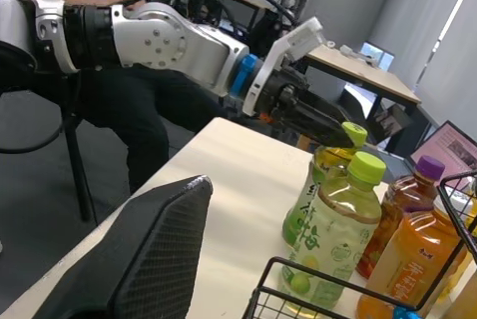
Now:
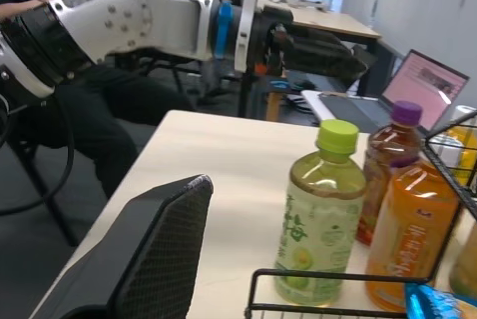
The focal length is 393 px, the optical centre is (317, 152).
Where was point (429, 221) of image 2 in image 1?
[428, 262]
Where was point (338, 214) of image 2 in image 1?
[351, 234]
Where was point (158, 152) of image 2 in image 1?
[200, 149]
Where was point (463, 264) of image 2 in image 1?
[451, 317]
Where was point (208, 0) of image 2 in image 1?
moved
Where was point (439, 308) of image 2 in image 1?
out of view
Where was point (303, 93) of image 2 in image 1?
hidden
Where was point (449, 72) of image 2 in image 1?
out of view
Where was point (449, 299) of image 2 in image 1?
out of view
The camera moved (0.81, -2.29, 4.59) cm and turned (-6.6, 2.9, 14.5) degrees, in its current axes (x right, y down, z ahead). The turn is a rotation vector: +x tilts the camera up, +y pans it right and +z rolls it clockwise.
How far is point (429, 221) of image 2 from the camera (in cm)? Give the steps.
Same point in image 1: (428, 262)
Lens distortion: small
Corrected for the turn = (428, 262) rotated by (6.6, -2.9, -14.5) degrees = (422, 186)
Shift in y = 186 - 221 = -35 px
Pixels from centre = 186 - 152 = 34 px
Depth = (focal length · move down - pixels from centre · move ahead) / shift = (393 · (-2.29) - 34 · 4.59) / (-35) = (-899.97 - 156.06) / (-35) = -1056.03 / (-35) = 30.2 cm
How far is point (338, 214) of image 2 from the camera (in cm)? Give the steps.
Same point in image 1: (351, 234)
Lens distortion: small
Corrected for the turn = (351, 234) rotated by (6.6, -2.9, -14.5) degrees = (344, 180)
Shift in y = 180 - 214 = -34 px
Pixels from centre = 180 - 152 = 28 px
Depth = (focal length · move down - pixels from centre · move ahead) / shift = (393 · (-2.29) - 28 · 4.59) / (-34) = (-899.97 - 128.52) / (-34) = -1028.49 / (-34) = 30.2 cm
